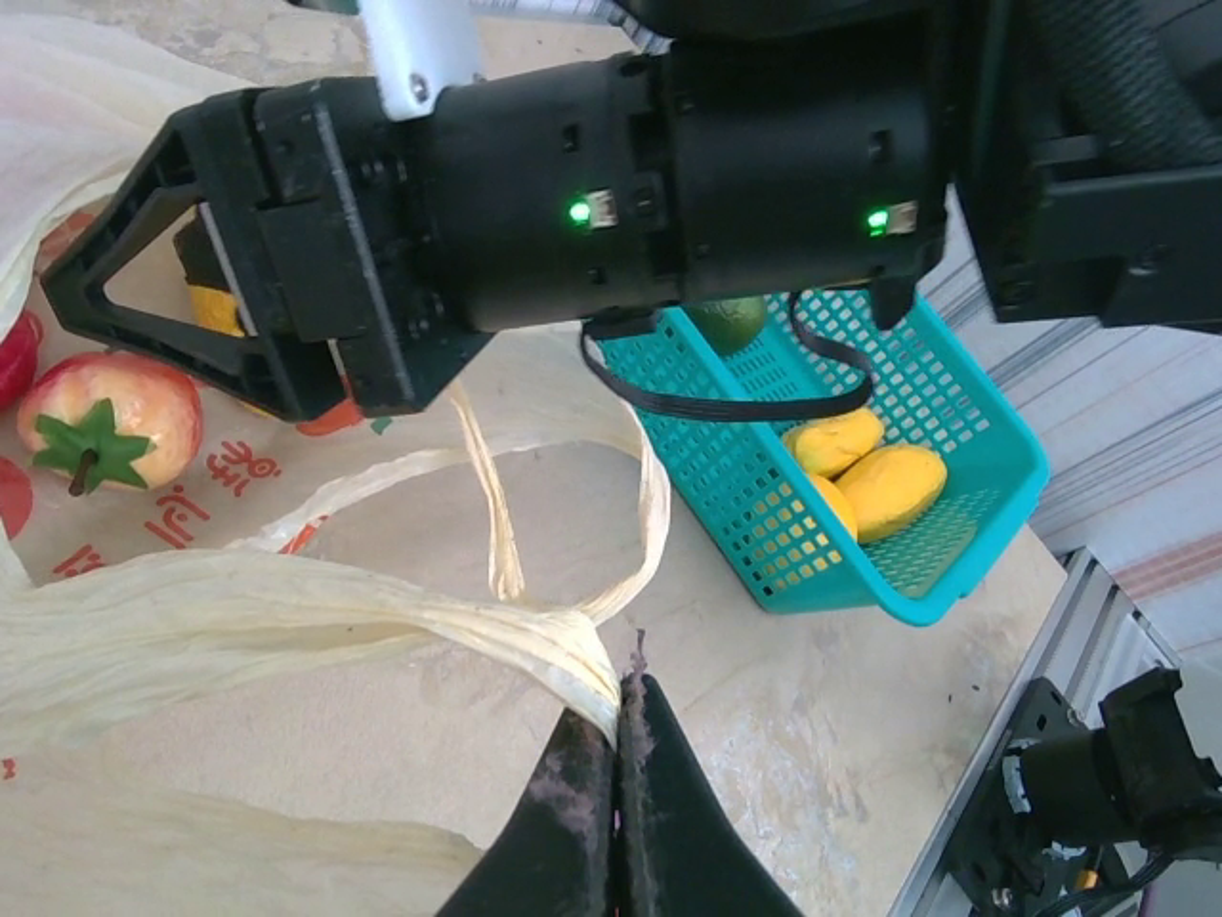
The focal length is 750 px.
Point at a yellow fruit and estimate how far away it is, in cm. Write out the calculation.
Position in the image: (898, 482)
Edges: (881, 450), (910, 523)
Size in pixels = √((910 − 881)² + (523 − 450)²) = 79 px
Physical size ≈ 5.6 cm
Distance = focal length × physical size ÷ size in pixels = 750 × 5.6 ÷ 79 = 53.2 cm
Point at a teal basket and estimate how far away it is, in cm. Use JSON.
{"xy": [936, 400], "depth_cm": 55.3}
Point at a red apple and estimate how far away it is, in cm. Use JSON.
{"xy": [107, 419], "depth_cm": 27.3}
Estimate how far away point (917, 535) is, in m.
0.486
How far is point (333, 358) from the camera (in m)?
0.167
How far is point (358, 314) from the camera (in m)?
0.146
